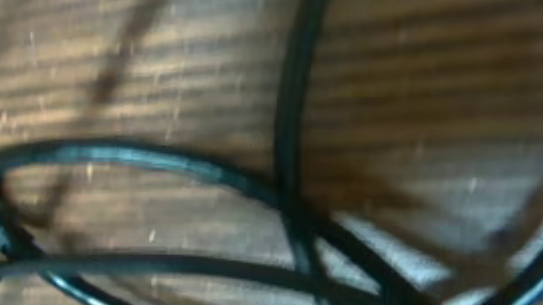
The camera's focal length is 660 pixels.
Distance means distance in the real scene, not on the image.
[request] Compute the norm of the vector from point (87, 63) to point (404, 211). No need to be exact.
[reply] 6cm.
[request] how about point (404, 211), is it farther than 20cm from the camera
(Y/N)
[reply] N.
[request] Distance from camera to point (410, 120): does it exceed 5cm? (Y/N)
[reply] Y.
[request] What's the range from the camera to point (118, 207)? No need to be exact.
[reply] 13cm.
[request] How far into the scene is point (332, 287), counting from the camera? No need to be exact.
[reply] 12cm.
